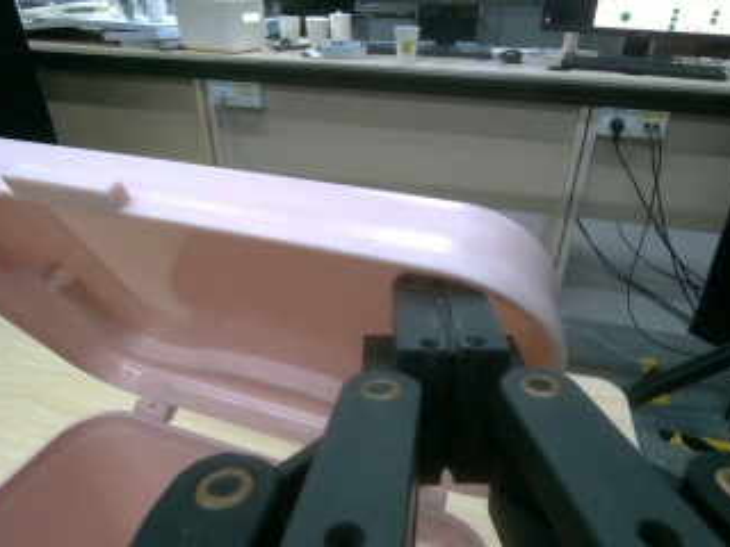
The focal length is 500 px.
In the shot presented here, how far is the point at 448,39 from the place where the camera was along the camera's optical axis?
1711 millimetres

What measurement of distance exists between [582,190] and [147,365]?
56.02 inches

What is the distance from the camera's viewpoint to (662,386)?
1134 mm

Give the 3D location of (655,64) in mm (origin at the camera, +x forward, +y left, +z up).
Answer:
(1311, -797, 571)

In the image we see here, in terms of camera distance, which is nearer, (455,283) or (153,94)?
(455,283)

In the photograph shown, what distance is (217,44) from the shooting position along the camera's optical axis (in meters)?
1.455

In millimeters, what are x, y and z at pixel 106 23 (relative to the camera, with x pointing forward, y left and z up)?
(1669, 854, 827)

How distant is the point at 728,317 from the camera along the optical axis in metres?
1.143

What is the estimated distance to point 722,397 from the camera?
121.5cm

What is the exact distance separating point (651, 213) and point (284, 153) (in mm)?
1121

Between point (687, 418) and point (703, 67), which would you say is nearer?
point (687, 418)

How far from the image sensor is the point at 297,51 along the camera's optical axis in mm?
1493

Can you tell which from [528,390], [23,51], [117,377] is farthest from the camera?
[23,51]

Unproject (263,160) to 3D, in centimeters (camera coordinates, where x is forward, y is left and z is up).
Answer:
(166.1, 33.4, 37.4)

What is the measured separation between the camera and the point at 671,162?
127.9 cm

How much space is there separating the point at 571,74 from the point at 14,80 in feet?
4.350

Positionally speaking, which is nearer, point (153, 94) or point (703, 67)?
point (703, 67)

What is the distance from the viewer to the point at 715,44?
1392 millimetres

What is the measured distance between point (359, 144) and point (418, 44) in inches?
15.88

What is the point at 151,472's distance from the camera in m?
0.270

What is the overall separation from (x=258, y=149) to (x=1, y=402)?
1.309 meters

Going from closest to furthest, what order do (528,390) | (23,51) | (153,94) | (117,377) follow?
(528,390), (117,377), (23,51), (153,94)

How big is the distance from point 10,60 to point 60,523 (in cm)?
124.5
